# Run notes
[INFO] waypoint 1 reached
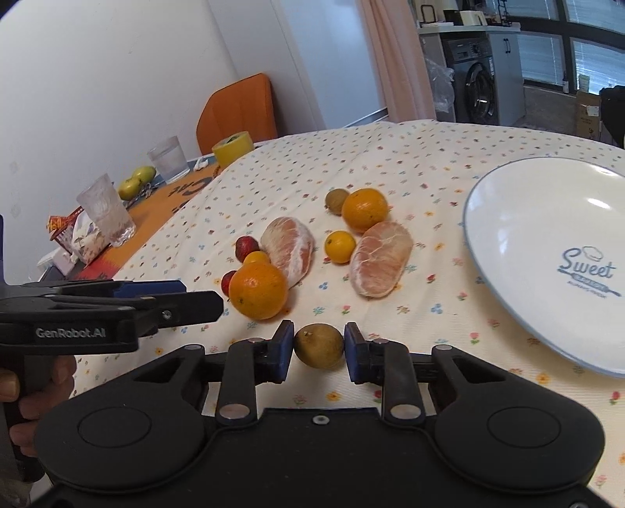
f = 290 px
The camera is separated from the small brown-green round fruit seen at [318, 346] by 0.128 m.
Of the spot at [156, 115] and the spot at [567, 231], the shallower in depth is the spot at [567, 231].
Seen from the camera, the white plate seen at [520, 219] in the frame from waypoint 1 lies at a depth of 0.190 m.
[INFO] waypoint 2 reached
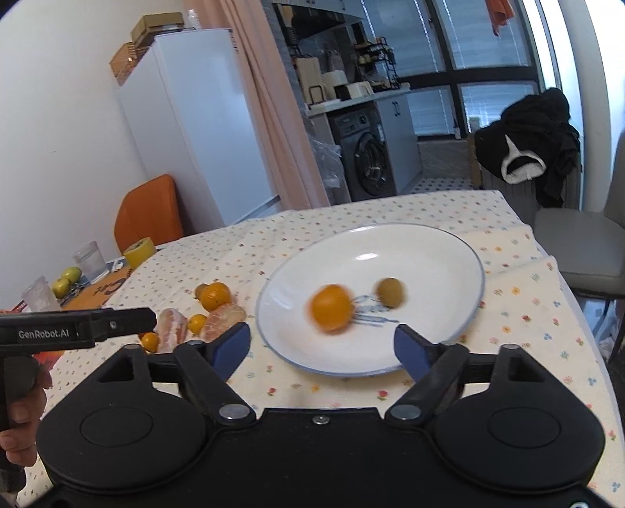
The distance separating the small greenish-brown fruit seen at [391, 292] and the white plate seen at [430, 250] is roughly 0.070 m.
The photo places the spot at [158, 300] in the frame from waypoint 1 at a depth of 0.131 m.
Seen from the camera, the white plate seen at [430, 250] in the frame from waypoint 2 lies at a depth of 0.290 m.
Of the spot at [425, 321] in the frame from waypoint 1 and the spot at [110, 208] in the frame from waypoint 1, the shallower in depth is the spot at [425, 321] in the frame from waypoint 1.
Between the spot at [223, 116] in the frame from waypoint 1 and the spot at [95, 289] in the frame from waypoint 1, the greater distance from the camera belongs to the spot at [223, 116] in the frame from waypoint 1.
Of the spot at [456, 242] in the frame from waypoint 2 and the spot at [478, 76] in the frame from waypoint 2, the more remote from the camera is the spot at [478, 76] in the frame from waypoint 2.
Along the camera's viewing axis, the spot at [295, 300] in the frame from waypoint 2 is 0.299 m out.
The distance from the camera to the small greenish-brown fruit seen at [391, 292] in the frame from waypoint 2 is 0.259 m.
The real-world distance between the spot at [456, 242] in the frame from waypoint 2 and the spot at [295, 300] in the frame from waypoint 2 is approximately 0.174 m.
